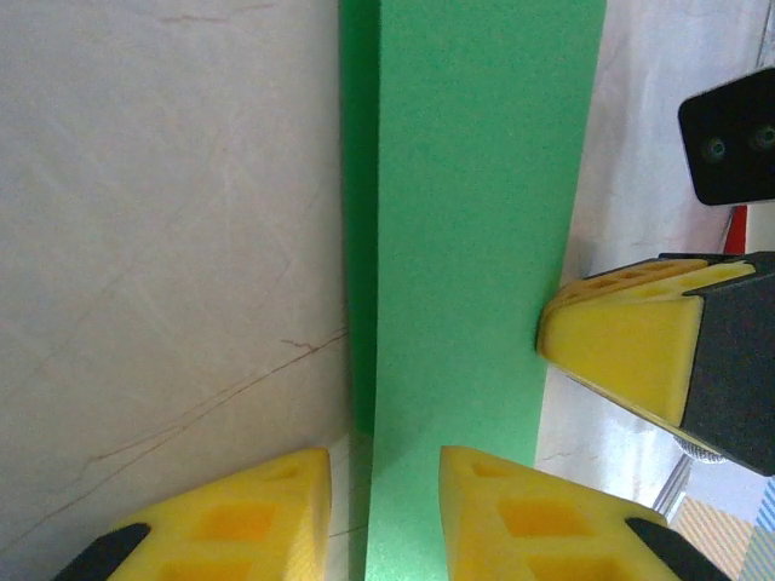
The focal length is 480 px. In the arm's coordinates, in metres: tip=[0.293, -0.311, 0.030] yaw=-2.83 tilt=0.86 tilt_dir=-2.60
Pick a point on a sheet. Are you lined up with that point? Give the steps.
Sheet: pixel (484, 242)
Spot straight below the gripper: (345, 450)
Offset right in the picture: about 0.041 m
Offset up in the picture: about 0.039 m
Picture right, in the arm's axes = (cos(yaw), sin(yaw)) = (cos(-2.83), sin(-2.83)) = (-0.952, -0.307)
Picture up, in the arm's axes = (-sin(yaw), cos(yaw)) = (0.307, -0.952)
Move = offset right * picture right + offset up * picture up = 0.041 * (-0.952, -0.307) + 0.039 * (0.307, -0.952) = (-0.027, -0.050) m
Target = tip + move = (0.293, -0.311) + (-0.027, -0.050) = (0.266, -0.361) m
Length of the move = sqrt((-0.027)^2 + (-0.050)^2) = 0.057 m
Lined up (within 0.02 m)? 0.057 >= 0.02, so no
